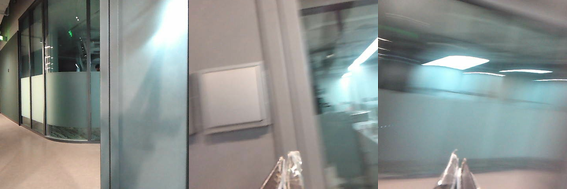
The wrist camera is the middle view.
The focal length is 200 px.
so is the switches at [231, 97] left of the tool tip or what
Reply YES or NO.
YES
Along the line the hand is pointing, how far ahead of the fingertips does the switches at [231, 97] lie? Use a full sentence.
The forward distance from the fingertips along the gripper's pointing direction to the switches at [231, 97] is 16.1 cm.
